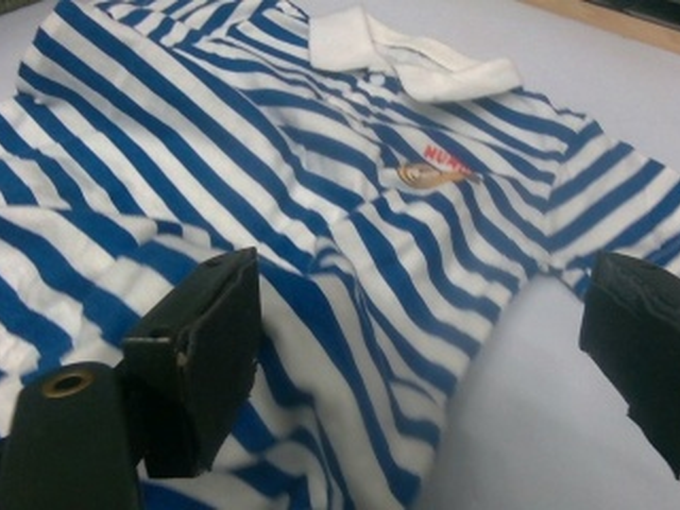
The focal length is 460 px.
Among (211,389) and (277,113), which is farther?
(277,113)

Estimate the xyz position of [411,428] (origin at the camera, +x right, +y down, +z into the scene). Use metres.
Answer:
(0.020, 0.048, 0.127)

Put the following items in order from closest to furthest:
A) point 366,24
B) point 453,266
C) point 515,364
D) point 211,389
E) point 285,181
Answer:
point 211,389 < point 515,364 < point 453,266 < point 285,181 < point 366,24

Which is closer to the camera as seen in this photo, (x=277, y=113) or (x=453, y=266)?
(x=453, y=266)

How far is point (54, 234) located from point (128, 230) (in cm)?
3.1

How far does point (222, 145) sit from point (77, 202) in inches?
2.59

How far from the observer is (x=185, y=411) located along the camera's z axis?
6.7 centimetres

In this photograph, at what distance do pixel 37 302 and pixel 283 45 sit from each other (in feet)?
0.673

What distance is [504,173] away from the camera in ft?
0.743

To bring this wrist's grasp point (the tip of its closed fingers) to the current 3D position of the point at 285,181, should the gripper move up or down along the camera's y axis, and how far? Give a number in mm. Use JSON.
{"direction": "up", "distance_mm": 40}

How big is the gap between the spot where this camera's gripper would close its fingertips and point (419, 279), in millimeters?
67

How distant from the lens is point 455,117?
25.4 centimetres

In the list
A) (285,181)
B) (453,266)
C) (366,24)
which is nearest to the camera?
(453,266)

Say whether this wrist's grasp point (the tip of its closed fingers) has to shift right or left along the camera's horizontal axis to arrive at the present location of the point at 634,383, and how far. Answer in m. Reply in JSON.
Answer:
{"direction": "right", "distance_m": 0.035}

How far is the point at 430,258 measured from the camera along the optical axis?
7.17 inches

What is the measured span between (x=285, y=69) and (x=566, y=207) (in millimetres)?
173

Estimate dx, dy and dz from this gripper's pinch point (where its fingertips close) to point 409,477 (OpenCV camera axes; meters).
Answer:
(0.000, 0.049, 0.002)

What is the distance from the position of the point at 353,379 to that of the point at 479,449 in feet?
0.202

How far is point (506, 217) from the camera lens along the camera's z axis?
0.204m

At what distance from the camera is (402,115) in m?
0.254

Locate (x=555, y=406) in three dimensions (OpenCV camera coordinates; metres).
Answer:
(0.076, 0.053, 0.156)

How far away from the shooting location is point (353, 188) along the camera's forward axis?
0.677ft

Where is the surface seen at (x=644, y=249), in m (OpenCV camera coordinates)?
(0.137, -0.002, 0.197)

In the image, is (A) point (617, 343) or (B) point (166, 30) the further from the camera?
(B) point (166, 30)

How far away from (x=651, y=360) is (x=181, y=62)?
223mm

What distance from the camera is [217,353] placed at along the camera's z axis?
0.250 ft

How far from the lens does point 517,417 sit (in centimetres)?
15.3
